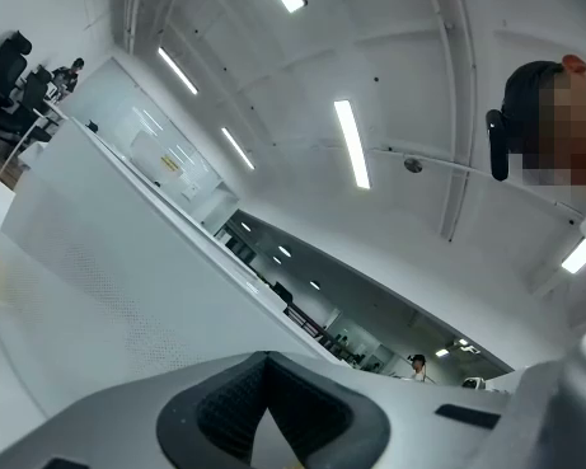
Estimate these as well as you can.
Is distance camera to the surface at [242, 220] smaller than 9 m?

Yes.

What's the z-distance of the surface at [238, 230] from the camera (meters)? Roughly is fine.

Somewhere near 5.71 m.

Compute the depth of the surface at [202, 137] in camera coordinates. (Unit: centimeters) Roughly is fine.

475 cm, roughly.

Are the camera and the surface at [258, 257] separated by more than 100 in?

Yes.

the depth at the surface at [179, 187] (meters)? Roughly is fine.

Depth: 4.58 m.

